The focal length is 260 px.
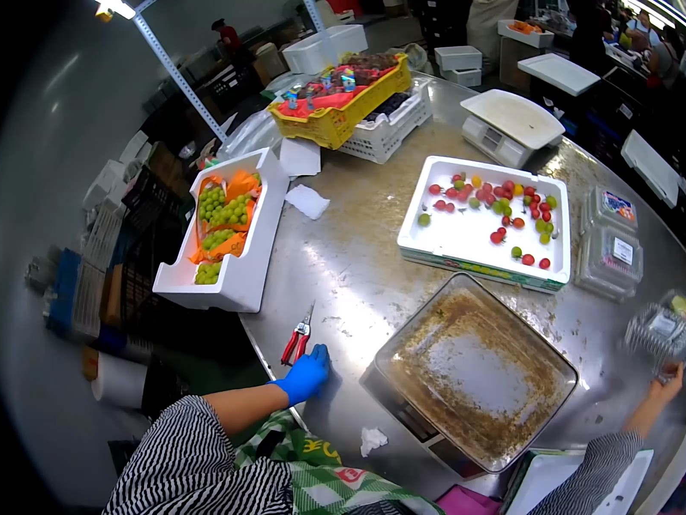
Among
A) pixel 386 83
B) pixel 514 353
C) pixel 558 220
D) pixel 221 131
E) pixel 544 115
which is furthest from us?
pixel 221 131

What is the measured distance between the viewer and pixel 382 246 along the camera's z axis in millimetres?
674

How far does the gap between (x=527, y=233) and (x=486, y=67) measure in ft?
9.72

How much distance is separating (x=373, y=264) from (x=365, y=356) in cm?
23.1

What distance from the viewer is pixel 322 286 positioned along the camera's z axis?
0.68m

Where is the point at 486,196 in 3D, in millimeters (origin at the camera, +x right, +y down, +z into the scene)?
(372, -163, 605)

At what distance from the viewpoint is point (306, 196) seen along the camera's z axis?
846 millimetres

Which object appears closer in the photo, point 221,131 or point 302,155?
point 302,155

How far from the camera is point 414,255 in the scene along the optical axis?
0.59 metres

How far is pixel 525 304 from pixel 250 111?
1636mm

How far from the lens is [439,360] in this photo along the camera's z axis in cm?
41.1

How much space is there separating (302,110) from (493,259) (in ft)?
2.29

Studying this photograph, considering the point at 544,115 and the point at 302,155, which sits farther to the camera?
the point at 302,155

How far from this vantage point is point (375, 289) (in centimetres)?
63.0

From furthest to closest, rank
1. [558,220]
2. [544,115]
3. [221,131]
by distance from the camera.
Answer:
[221,131], [544,115], [558,220]

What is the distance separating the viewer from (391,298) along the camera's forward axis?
604mm

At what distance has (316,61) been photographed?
50.53 inches

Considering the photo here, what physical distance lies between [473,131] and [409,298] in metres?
0.56

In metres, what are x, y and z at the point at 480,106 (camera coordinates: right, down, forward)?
(0.413, -0.479, 0.637)

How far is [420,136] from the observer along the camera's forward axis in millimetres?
845

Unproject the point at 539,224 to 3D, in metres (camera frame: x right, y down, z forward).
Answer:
(0.479, -0.084, 0.509)

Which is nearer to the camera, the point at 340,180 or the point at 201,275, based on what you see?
the point at 201,275

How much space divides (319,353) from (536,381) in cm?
46.0
